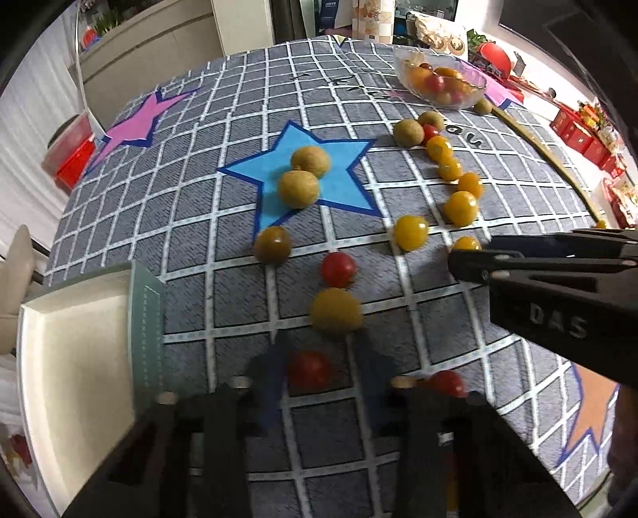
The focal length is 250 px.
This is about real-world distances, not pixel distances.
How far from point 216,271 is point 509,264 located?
155mm

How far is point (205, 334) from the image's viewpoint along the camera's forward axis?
12.8cm

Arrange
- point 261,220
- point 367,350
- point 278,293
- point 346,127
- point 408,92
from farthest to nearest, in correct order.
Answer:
point 408,92, point 346,127, point 261,220, point 278,293, point 367,350

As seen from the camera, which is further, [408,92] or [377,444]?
[408,92]

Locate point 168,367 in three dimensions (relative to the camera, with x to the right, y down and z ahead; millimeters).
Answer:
(-93, 58, 120)

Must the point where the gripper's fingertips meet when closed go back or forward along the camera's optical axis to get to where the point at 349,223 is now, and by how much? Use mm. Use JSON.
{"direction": "forward", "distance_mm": 24}

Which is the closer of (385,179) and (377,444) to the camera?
(377,444)

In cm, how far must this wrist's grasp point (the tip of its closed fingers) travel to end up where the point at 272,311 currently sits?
3.0

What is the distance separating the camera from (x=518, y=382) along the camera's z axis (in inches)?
4.24

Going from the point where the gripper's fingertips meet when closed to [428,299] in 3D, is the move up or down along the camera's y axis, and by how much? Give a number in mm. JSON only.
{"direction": "up", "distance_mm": 19}

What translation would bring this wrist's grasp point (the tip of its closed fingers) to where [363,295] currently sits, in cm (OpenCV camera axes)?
(2.3, -2.2, 0.5)

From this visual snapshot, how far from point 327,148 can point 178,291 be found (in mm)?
157

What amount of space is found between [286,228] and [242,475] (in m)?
0.137

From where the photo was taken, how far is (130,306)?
0.099 meters

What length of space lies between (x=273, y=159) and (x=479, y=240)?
6.67 inches

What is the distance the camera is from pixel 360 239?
0.150 meters

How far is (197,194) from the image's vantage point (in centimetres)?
17.1

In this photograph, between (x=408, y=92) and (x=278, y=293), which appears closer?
(x=278, y=293)

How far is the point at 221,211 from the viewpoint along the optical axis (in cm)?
16.3

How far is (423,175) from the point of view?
0.561ft

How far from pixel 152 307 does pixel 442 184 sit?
220 mm

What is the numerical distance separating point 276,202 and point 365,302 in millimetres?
91

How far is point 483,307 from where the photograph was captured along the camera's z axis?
0.422ft

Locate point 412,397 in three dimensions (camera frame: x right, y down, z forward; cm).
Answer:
(3.0, 4.1, 7.0)

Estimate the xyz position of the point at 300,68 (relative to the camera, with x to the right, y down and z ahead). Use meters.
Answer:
(-0.031, -0.301, 0.270)

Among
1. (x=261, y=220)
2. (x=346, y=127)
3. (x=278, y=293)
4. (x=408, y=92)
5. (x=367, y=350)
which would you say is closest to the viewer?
(x=367, y=350)

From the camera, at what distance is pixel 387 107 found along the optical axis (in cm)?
21.2
